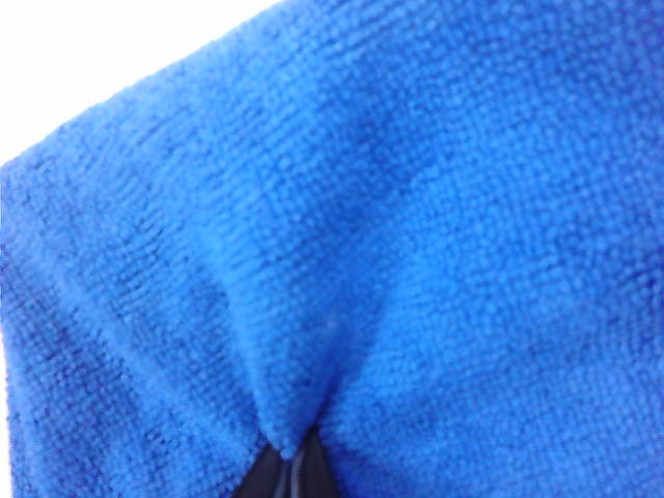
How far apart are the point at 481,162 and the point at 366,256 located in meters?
0.025

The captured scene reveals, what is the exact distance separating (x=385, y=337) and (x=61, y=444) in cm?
7.6

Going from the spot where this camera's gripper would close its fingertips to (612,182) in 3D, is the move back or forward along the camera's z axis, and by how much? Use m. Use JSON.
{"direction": "back", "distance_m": 0.019}

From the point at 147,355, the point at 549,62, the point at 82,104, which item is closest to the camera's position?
the point at 549,62

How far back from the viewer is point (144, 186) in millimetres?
92

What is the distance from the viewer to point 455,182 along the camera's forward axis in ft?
0.266

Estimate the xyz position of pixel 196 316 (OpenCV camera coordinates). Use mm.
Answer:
(-27, 14, 92)

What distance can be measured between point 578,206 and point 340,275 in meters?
0.041

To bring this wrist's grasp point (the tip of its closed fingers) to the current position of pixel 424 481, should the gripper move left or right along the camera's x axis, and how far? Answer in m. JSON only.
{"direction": "right", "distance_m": 0.025}

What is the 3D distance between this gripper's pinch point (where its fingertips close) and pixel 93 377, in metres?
0.046

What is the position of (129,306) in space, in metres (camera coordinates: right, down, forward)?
(-0.043, 0.012, 0.097)

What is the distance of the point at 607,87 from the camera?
75 millimetres

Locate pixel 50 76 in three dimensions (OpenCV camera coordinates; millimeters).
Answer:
(-77, -46, 126)

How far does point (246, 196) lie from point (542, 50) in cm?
5.4

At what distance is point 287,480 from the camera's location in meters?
0.081

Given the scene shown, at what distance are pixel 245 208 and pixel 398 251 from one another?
0.093 ft

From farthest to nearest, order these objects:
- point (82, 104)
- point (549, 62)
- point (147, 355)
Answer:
point (82, 104)
point (147, 355)
point (549, 62)

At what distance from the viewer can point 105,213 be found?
3.79 inches

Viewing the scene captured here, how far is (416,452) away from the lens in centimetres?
8.7

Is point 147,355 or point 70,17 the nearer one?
point 147,355

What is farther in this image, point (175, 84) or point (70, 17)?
point (70, 17)

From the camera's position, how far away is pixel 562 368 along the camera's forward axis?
81 millimetres

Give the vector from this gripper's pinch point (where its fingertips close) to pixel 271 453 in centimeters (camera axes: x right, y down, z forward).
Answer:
(-0.3, 0.0, -1.1)

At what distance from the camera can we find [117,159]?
0.093 meters

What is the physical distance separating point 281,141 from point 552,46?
0.046 metres

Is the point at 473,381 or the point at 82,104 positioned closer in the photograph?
the point at 473,381

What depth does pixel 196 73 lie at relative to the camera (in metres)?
0.085
